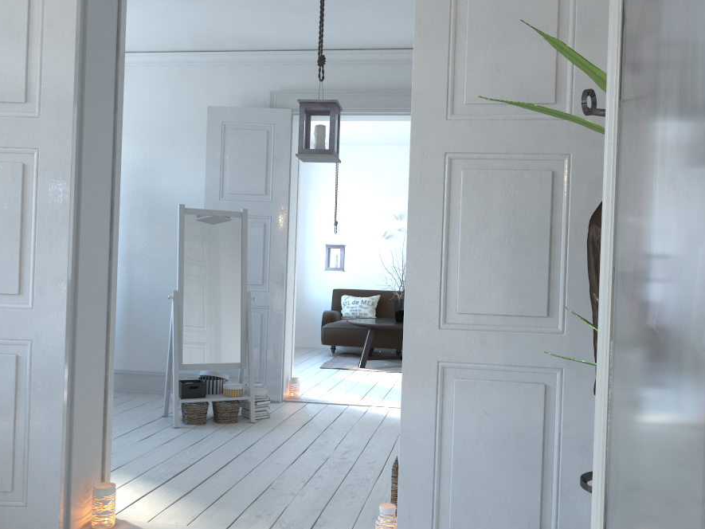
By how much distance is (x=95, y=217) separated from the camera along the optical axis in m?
2.86

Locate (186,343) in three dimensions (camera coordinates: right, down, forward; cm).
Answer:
(-114, 54, 486)

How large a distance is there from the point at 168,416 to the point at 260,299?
1159 millimetres

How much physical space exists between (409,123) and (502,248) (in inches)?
237

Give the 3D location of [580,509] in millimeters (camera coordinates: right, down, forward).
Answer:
(760, 817, 2324)

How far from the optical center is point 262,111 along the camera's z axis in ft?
18.6

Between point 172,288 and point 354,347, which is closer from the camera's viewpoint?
point 172,288

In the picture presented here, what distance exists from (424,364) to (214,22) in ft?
11.8

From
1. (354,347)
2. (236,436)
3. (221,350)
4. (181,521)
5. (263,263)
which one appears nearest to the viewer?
(181,521)

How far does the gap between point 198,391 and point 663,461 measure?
3.11 m

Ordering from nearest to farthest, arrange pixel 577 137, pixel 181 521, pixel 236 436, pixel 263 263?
pixel 577 137, pixel 181 521, pixel 236 436, pixel 263 263

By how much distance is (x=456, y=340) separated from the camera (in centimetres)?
240

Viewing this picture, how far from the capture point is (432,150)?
243 centimetres

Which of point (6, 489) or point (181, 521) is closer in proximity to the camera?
point (6, 489)

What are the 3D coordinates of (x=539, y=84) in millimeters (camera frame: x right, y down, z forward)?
(631, -605, 2371)

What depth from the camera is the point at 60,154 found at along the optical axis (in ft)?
8.79

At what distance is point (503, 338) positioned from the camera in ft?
7.80

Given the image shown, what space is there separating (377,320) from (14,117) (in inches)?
237

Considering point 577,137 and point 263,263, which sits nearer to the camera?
point 577,137

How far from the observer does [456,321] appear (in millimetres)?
2415

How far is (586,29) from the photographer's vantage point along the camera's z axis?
2347mm

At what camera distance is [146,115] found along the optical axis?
5.97 meters

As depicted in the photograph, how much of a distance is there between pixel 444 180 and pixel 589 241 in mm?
575
